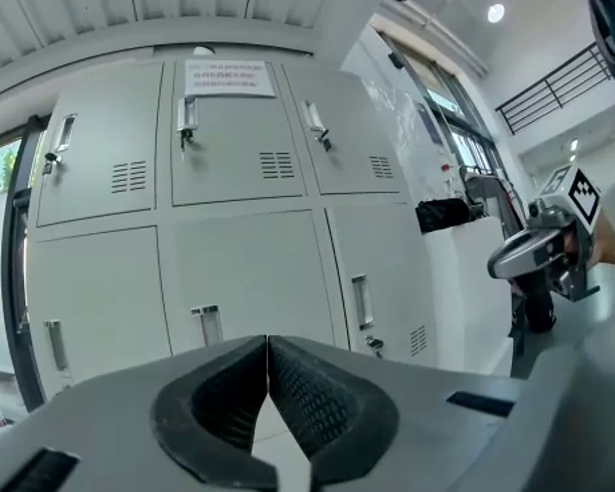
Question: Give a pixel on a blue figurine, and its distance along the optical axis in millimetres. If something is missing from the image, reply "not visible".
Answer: not visible

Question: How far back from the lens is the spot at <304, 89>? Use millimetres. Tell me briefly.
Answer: 478 mm.

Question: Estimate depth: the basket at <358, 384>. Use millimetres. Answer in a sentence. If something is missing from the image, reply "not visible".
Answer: not visible

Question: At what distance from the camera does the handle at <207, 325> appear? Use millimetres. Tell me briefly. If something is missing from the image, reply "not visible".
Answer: Close to 300 mm.

